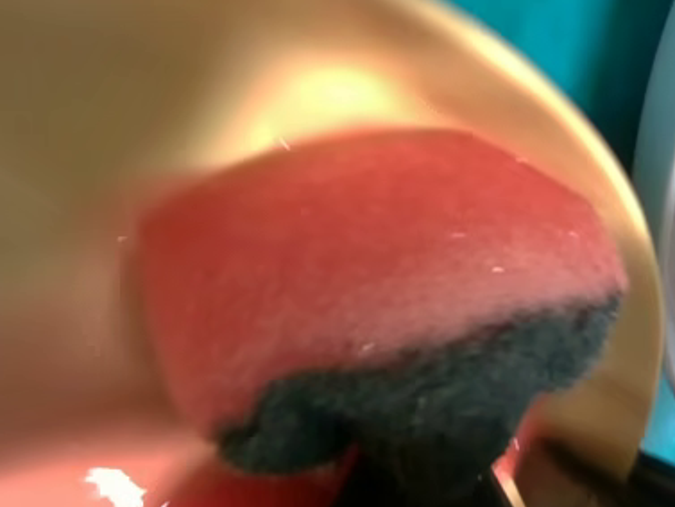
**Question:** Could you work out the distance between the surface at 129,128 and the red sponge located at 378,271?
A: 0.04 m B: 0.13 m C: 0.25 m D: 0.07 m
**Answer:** A

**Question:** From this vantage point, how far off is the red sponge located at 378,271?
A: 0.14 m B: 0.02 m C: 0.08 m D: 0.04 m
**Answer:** C

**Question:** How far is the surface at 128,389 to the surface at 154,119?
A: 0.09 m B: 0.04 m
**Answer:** B

